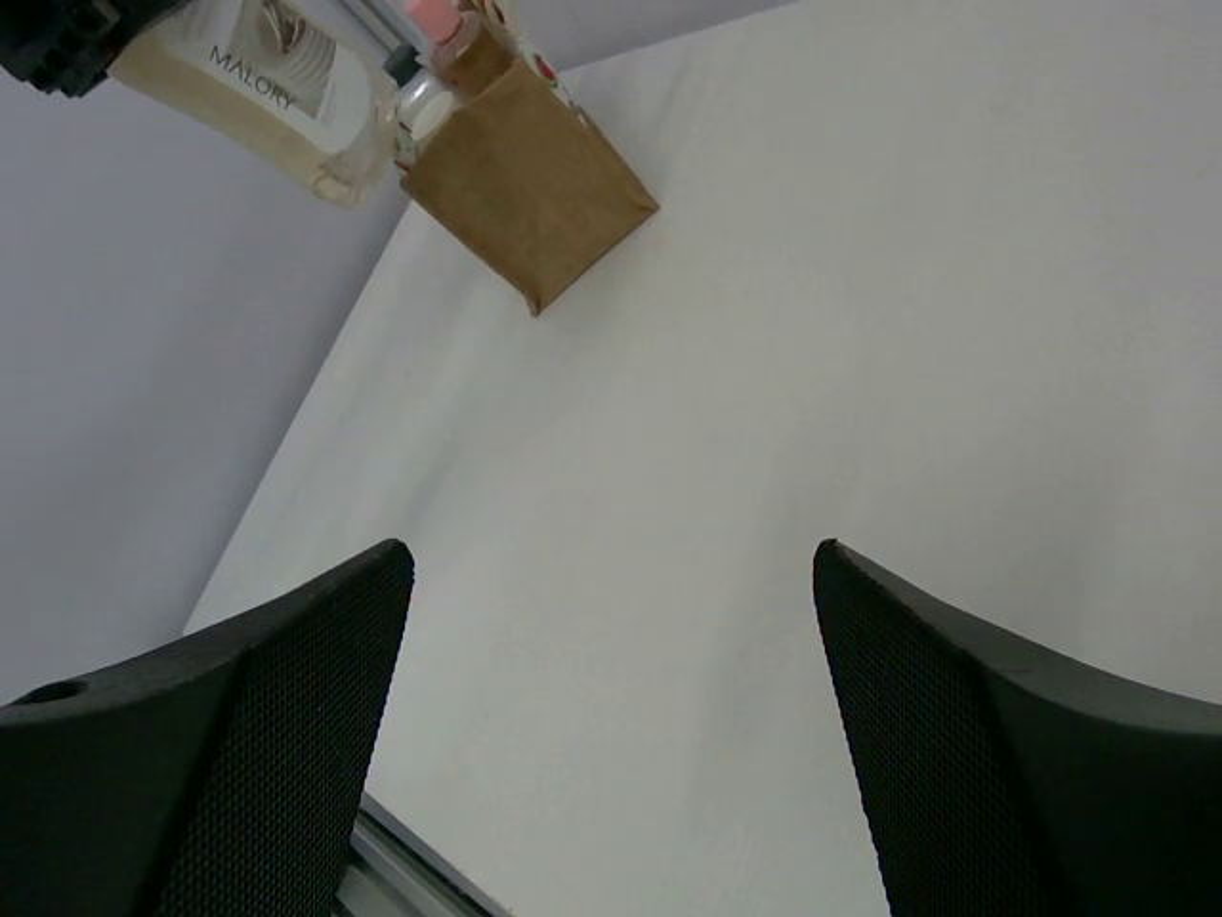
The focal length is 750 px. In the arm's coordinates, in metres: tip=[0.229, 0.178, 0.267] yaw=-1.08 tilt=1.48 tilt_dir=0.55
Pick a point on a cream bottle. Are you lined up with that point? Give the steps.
Cream bottle: pixel (249, 67)
Spot straight below the gripper: (952, 760)
Offset right in the picture: about -0.190 m
Offset up in the picture: about 0.306 m
Picture right, in the arm's axes = (cos(yaw), sin(yaw)) = (cos(-1.08), sin(-1.08)) = (0.471, -0.882)
Picture up, in the arm's axes = (-sin(yaw), cos(yaw)) = (0.882, 0.471)
Move = offset right * picture right + offset up * picture up = -0.190 * (0.471, -0.882) + 0.306 * (0.882, 0.471) = (0.180, 0.312) m
Target = tip + move = (0.229, 0.178) + (0.180, 0.312) = (0.409, 0.490) m
Distance to move = sqrt(0.180^2 + 0.312^2) = 0.360 m
Lined up (within 0.02 m)? 0.360 >= 0.02, so no
